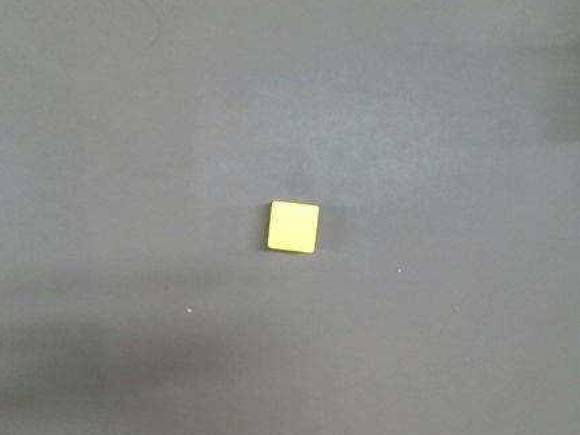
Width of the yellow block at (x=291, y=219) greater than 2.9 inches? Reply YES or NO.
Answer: NO
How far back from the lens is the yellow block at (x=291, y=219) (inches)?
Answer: 21.4 inches
